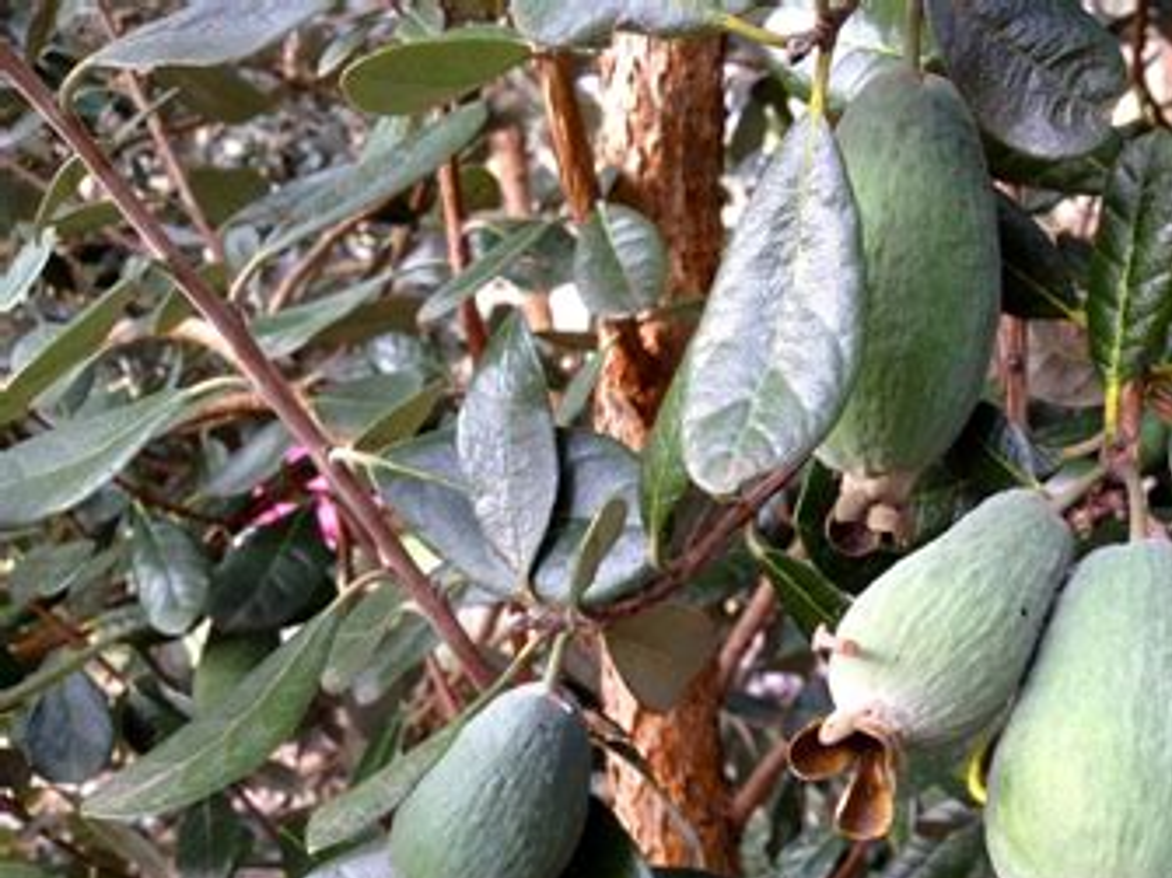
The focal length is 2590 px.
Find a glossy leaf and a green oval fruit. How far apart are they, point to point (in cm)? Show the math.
Glossy leaf: at (778, 323), depth ≈ 35.4 cm
Green oval fruit: at (914, 285), depth ≈ 37.3 cm
Offset in the image plane ≈ 2.1 cm
Depth offset = 37.3 - 35.4 = 1.9 cm
Straight-line distance = √(offset in the image plane² + depth offset²) = √(2.1² + 1.9²) = 2.8 cm
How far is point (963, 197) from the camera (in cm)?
37.9
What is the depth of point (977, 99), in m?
0.38
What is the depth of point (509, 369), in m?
0.47
